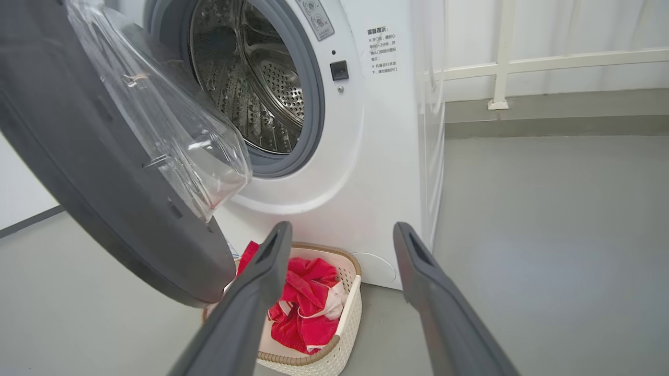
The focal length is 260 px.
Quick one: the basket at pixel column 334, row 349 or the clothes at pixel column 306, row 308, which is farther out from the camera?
the clothes
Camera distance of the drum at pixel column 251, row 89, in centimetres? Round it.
82 centimetres
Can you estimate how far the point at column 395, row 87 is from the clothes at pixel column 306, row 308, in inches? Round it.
16 inches
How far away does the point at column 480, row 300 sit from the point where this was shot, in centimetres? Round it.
55 centimetres
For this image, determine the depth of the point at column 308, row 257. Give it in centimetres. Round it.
59 centimetres
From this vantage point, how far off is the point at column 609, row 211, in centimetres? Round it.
64 centimetres
